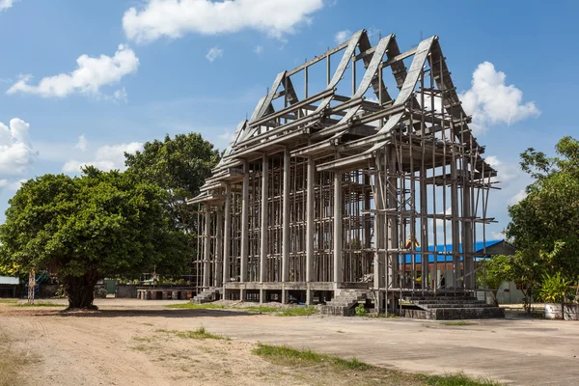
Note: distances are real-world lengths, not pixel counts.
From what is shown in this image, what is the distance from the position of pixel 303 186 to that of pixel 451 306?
15508mm

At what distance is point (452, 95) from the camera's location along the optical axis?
1492 inches

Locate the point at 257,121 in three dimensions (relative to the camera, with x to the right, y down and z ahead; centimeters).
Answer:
(-243, -541, 4619)

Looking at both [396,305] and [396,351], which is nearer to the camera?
[396,351]

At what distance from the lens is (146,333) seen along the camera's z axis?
21016mm

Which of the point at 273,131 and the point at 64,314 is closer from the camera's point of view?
the point at 64,314

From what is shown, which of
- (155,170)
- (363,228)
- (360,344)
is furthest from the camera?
(155,170)

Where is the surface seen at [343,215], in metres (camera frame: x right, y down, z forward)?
(3.67, 1.56, 42.06)

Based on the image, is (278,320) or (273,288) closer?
(278,320)

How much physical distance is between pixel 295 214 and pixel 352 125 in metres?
9.51

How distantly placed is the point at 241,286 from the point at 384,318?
1711cm

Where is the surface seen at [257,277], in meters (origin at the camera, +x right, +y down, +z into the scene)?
(-2.56, 6.68, 48.53)

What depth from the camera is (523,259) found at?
112 feet

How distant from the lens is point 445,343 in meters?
18.3

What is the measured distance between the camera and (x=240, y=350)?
52.4 ft

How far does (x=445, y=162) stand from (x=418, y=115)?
3.29 meters

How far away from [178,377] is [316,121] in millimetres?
27996

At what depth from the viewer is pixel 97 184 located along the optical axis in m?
34.4

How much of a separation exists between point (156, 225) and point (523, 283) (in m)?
21.0

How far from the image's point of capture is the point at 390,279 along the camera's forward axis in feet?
111

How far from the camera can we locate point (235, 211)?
53375 mm

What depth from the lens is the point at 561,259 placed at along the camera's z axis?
1329 inches

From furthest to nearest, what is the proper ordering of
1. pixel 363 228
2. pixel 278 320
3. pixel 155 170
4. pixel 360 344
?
pixel 155 170, pixel 363 228, pixel 278 320, pixel 360 344
